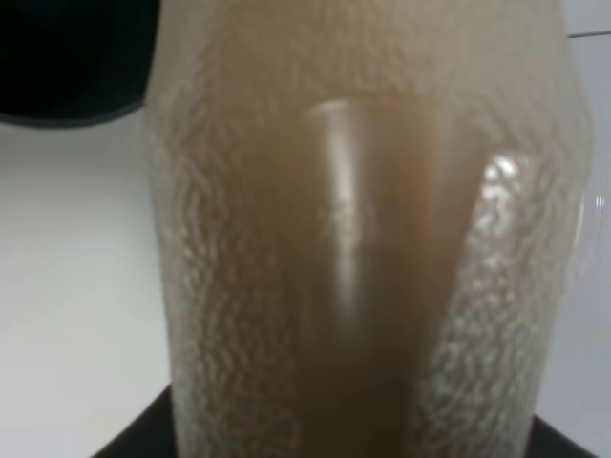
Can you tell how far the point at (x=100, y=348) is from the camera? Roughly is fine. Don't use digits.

Two hundred thirty-six millimetres

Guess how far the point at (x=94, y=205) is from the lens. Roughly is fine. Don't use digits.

Two hundred twenty-nine millimetres

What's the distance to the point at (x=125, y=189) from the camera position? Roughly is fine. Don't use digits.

Two hundred thirty-six millimetres

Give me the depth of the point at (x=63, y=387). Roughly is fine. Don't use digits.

Two hundred twenty-eight millimetres

